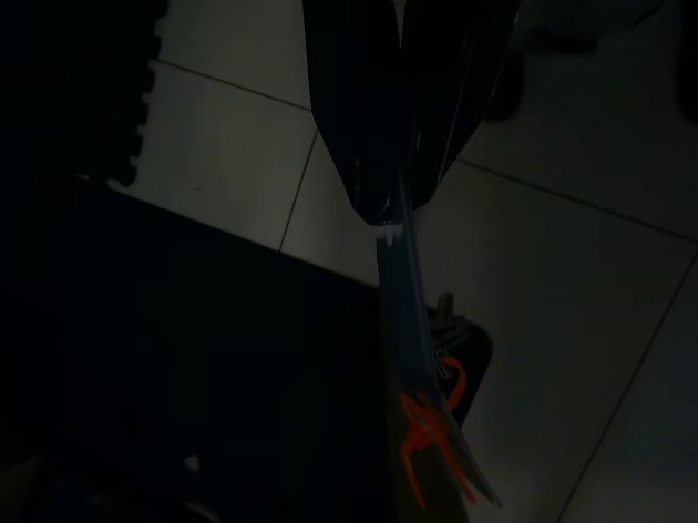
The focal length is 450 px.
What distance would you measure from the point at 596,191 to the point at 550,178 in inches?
2.49

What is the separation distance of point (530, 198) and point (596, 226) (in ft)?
0.318

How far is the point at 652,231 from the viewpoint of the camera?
604 millimetres

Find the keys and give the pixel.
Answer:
(422,361)

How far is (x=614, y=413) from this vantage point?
643mm

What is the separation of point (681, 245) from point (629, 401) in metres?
0.229

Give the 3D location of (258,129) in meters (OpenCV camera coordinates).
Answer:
(-0.151, -0.221, 0.748)

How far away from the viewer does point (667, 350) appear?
2.035ft

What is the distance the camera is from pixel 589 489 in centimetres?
66.2

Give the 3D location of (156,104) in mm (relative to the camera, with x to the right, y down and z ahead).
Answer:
(-341, -278, 792)

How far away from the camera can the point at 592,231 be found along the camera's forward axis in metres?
0.615

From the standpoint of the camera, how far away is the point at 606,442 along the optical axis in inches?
25.61

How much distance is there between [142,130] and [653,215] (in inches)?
32.41

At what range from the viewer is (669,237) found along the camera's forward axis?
0.601 m

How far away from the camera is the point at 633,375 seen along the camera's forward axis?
0.631m
